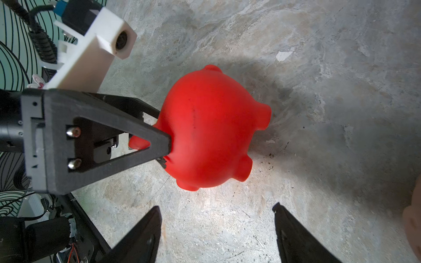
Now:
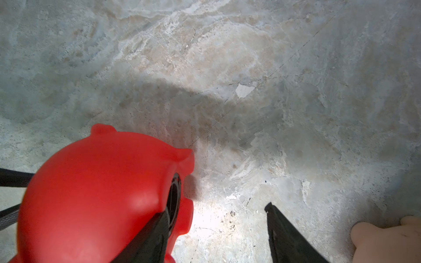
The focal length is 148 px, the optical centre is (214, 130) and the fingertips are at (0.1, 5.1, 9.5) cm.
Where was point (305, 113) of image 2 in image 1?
[344, 64]
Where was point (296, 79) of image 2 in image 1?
[332, 38]
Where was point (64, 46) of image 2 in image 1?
[168, 50]
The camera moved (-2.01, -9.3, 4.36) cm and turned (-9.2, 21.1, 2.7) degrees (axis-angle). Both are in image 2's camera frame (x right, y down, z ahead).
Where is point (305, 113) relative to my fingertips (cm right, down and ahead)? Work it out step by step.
Same point in image 1: (344, 64)
Lens distortion: small
Corrected for the turn = (344, 64) rotated by (9.2, -21.1, -2.7) degrees = (271, 47)
Shift in y = 47 − 113 = -66 px
Pixels from centre = 47 − 130 = -83 px
Depth = (focal length × move down − pixels from centre × move ahead) ÷ shift = (148 × (-9.3) − (-83) × 4.36) ÷ (-66) = (-1376.4 − (-361.88)) ÷ (-66) = -1014.52 ÷ (-66) = 15.4 cm
Right of the camera ≈ 9.5 cm
Down from the camera ≈ -1.6 cm
From the fingertips = (right, down, depth) − fingertips = (9.5, -1.6, 15.4) − (0.1, 5.1, 9.5) = (9.4, -6.7, 5.9) cm
Would the fingertips close on that exact spot? no
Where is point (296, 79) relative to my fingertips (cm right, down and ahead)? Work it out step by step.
Same point in image 1: (332, 38)
Lens distortion: small
Corrected for the turn = (332, 38) rotated by (9.2, -21.1, -2.7) degrees = (264, 20)
Shift in y = 20 − 79 = -59 px
Pixels from centre = 20 − 130 = -110 px
Depth = (focal length × move down − pixels from centre × move ahead) ÷ shift = (148 × (-9.3) − (-110) × 4.36) ÷ (-59) = (-1376.4 − (-479.6)) ÷ (-59) = -896.8 ÷ (-59) = 15.2 cm
Right of the camera ≈ 8.4 cm
Down from the camera ≈ -4.9 cm
From the fingertips = (right, down, depth) − fingertips = (8.4, -4.9, 15.2) − (0.1, 5.1, 9.5) = (8.3, -10.0, 5.7) cm
Would the fingertips close on that exact spot? no
